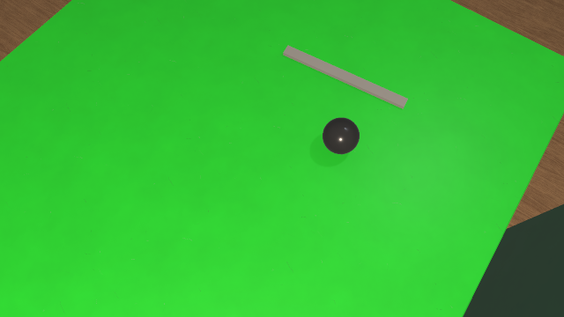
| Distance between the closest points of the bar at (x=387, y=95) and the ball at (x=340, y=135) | 0.082 meters |
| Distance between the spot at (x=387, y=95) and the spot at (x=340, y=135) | 0.140 meters |
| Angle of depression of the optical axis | 67° |
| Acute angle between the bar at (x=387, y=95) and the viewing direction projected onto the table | 62° |
